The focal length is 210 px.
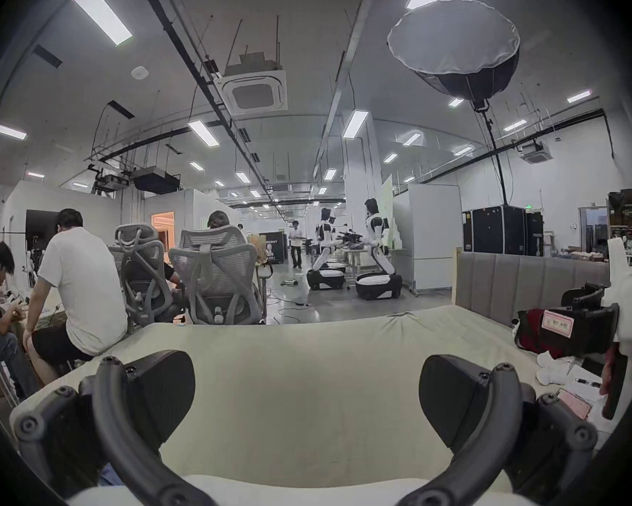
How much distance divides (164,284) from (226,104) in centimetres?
292.2

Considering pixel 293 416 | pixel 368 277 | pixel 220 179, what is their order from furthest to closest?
pixel 220 179, pixel 368 277, pixel 293 416

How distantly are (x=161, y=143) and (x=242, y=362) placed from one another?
7.68m

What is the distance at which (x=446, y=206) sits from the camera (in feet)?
9.50

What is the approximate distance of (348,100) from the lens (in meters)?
4.68

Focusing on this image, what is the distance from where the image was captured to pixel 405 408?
415mm

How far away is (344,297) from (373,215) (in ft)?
4.38

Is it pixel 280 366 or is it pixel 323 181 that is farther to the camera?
pixel 323 181

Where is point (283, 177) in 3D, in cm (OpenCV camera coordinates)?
(-130.2, -311.2, 807.3)

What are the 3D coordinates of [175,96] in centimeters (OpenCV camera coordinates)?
(-308.3, -352.8, 299.0)

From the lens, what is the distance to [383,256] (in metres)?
3.07

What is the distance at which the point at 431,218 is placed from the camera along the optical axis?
2.94 metres

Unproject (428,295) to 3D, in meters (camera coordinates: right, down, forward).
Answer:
(1.747, 0.645, 2.848)

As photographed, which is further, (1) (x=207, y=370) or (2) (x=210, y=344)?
(2) (x=210, y=344)

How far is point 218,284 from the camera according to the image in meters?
1.07

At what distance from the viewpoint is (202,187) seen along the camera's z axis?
6.88 metres

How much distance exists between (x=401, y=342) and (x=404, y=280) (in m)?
2.89

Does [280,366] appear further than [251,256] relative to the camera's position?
No

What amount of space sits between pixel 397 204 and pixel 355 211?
237.0 cm

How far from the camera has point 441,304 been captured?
236.5 centimetres

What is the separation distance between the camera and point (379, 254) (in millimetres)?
3055

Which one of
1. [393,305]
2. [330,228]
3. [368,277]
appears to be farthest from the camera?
[330,228]

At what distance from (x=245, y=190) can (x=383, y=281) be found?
649.1 cm
